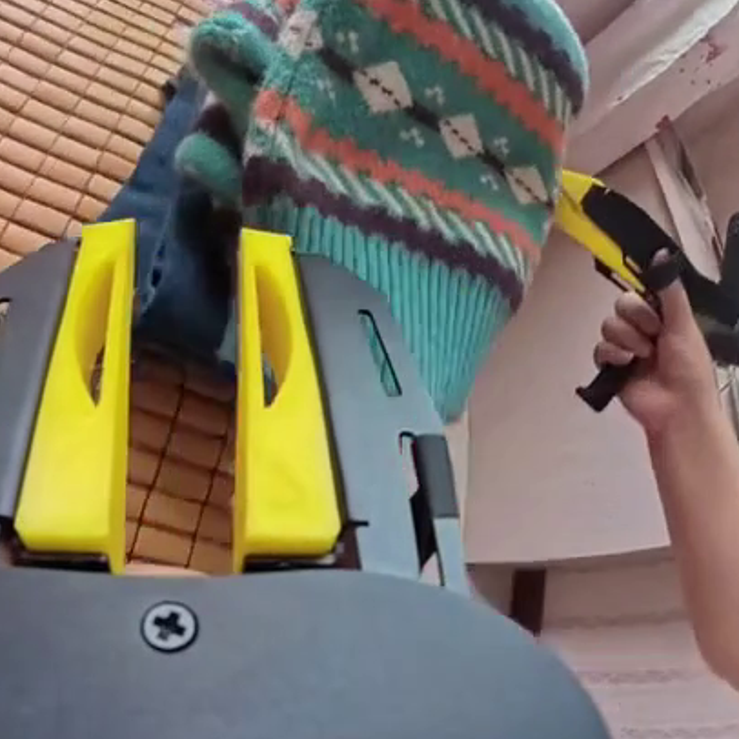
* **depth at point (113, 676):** 0.05 m
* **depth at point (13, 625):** 0.05 m
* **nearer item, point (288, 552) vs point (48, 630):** point (48, 630)
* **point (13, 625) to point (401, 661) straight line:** 0.04 m
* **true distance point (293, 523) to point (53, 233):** 0.44 m
